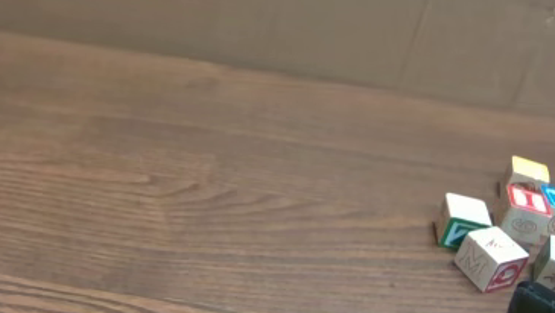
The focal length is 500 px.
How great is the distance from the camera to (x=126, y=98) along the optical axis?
0.503 m

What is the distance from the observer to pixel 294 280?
0.334 m

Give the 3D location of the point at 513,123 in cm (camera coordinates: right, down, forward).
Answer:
(27.9, -4.0, 60.7)

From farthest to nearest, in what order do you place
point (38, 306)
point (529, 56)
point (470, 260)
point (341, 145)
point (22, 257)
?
point (529, 56), point (341, 145), point (470, 260), point (22, 257), point (38, 306)

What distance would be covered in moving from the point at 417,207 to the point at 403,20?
0.837 feet

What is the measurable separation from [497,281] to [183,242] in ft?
0.714

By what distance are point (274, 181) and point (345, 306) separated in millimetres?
133

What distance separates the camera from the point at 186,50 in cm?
61.2

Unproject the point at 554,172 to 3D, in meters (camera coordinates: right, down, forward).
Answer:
(0.278, 0.015, 0.520)

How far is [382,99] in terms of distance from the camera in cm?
60.5

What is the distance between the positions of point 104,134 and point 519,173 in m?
0.366

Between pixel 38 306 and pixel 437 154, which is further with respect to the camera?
pixel 437 154

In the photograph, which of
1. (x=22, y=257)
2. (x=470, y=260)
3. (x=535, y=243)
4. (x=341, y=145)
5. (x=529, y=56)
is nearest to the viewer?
(x=22, y=257)

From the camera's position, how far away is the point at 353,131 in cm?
52.4

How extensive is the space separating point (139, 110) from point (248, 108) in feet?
0.380

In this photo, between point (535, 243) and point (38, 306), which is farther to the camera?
point (535, 243)

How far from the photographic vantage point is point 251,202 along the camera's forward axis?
394 millimetres

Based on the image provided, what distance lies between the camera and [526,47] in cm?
59.8

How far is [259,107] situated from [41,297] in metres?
0.310

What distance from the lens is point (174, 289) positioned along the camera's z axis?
1.011 ft

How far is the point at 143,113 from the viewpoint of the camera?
0.482 m

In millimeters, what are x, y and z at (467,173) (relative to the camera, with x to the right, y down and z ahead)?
(182, 16, 492)

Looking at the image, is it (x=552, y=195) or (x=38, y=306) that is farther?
(x=552, y=195)
